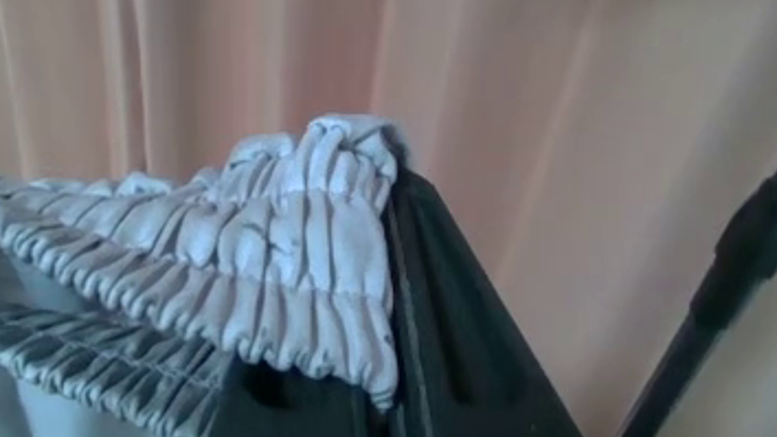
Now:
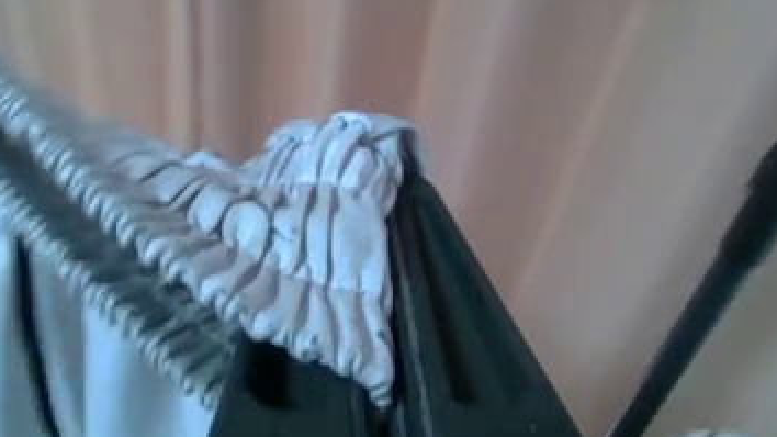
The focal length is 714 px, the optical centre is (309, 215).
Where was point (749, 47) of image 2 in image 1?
[702, 81]
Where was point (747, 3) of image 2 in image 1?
[698, 37]
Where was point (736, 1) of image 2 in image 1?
[686, 34]
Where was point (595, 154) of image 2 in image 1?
[551, 189]
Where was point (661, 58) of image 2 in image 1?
[614, 92]
